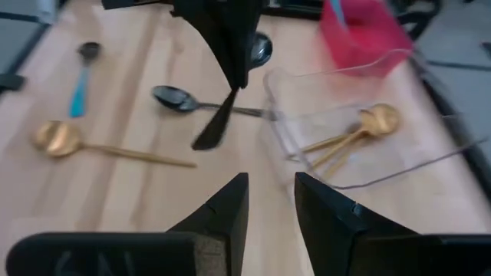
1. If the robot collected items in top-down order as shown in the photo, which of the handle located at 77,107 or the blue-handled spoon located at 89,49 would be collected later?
the handle
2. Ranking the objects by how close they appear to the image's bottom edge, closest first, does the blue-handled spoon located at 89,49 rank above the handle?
no
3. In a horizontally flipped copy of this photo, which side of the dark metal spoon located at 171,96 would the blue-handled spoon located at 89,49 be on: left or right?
right
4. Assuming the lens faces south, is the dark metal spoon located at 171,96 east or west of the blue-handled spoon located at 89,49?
west
